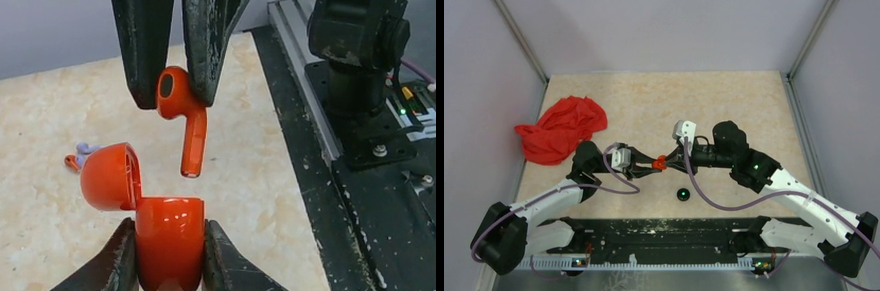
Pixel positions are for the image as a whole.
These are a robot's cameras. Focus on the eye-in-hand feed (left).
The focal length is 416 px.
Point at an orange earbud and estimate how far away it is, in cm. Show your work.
Location: (184, 114)
Edges: (166, 68), (201, 163)
Apparent span = √((201 - 166)² + (163 - 68)²) = 101 px
Actual span ≈ 2.9 cm
Distance from the camera = focal length × actual span / apparent span = 416 × 2.9 / 101 = 11.9 cm
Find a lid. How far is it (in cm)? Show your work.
Location: (108, 177)
Edges: (110, 146), (110, 210)
Apparent span = 210 - 146 = 64 px
Actual span ≈ 1.9 cm
Distance from the camera = focal length × actual span / apparent span = 416 × 1.9 / 64 = 12.3 cm
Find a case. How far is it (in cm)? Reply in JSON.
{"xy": [170, 255], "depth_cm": 11.3}
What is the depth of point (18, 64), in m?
0.787
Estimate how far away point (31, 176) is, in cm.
53.0
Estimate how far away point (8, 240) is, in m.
0.462
